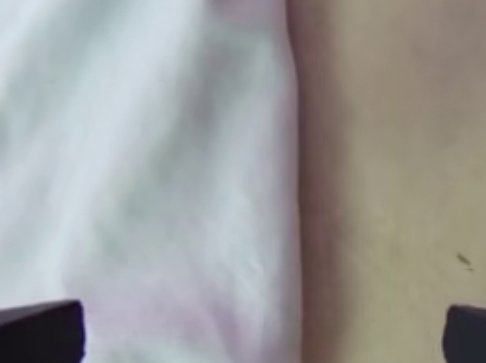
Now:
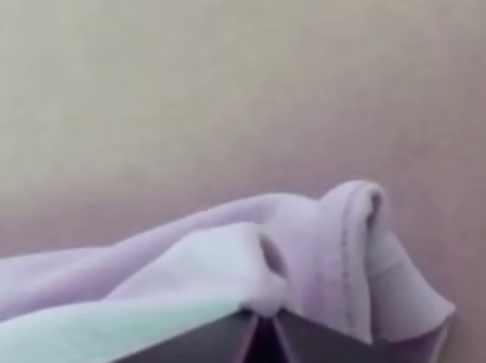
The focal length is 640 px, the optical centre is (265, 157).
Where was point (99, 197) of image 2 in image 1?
out of view
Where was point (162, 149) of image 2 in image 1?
out of view
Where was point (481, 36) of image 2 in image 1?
out of view
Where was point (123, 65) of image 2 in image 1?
out of view
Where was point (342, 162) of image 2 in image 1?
out of view
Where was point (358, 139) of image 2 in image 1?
out of view
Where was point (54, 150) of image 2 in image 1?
out of view
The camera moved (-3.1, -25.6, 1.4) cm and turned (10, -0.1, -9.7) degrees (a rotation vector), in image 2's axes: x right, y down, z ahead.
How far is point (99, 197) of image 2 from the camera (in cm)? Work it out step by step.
In image 1: out of view, so can't triangulate
Estimated depth ≈ 20.1 cm
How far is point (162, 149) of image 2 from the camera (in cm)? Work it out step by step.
In image 1: out of view, so can't triangulate
Estimated depth ≈ 19.7 cm
